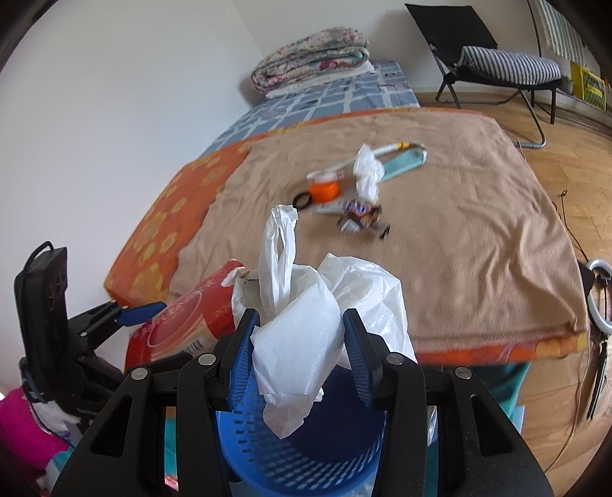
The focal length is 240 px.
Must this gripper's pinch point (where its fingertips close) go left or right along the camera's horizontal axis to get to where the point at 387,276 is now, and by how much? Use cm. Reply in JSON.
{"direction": "right", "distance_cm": 5.5}

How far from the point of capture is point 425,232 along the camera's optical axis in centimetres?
26.5

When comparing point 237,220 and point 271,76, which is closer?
point 237,220

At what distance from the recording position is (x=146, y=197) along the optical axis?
81.1 centimetres

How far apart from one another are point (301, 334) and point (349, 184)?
0.314 meters

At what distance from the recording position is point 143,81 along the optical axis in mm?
664

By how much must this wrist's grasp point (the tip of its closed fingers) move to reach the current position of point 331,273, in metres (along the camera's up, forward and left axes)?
(0.024, 0.019, -0.018)

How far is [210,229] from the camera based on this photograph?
454 mm

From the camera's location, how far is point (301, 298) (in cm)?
11.5

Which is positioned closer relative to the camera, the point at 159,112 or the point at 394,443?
the point at 394,443

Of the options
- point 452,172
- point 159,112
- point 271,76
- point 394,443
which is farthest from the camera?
point 271,76

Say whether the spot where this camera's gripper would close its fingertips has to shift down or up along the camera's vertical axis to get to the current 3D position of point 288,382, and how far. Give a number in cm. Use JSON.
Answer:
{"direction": "down", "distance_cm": 2.4}

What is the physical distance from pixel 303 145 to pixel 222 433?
0.591m

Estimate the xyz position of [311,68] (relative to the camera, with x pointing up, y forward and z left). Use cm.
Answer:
(108.7, 106.0, -6.0)

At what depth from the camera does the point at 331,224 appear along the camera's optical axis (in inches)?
13.03

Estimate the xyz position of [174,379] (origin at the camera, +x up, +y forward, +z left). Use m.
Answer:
(-0.045, 0.067, 0.045)

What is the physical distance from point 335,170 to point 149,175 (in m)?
0.861

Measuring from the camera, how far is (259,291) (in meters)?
0.144

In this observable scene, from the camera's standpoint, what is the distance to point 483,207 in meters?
0.249

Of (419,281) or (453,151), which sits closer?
(419,281)

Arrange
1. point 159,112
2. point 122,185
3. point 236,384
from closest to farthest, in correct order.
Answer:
point 236,384 < point 122,185 < point 159,112

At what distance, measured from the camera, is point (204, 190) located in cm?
63.0

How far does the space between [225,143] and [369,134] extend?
742 mm

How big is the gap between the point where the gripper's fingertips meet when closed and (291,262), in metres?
0.033

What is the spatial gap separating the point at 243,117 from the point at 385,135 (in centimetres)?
111.7

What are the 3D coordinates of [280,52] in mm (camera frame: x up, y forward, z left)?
(1174, 992, 121)

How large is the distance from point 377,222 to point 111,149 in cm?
97.8
